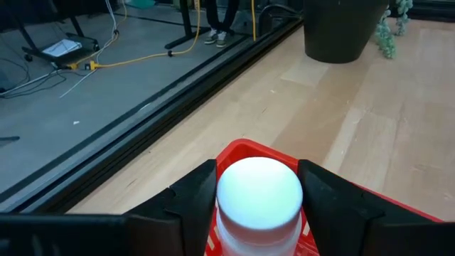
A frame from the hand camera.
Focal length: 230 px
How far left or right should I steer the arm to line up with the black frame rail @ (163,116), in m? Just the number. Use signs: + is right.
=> -0.075
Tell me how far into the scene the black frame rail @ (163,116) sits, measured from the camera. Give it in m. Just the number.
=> 0.226
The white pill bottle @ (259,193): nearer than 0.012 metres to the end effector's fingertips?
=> no
